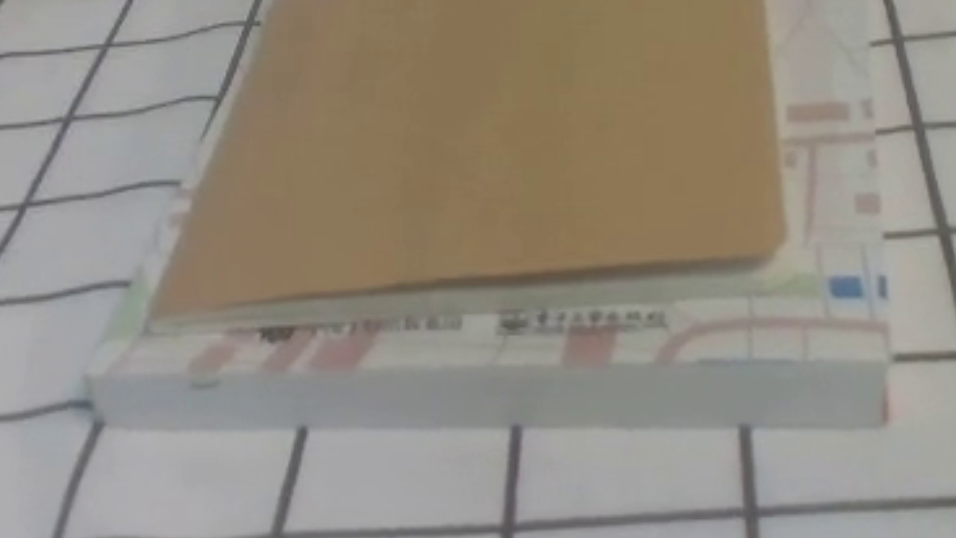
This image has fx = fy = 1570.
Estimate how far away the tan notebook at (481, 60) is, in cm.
41.4
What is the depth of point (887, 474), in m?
0.31
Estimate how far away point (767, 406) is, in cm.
32.1
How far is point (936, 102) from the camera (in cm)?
40.3
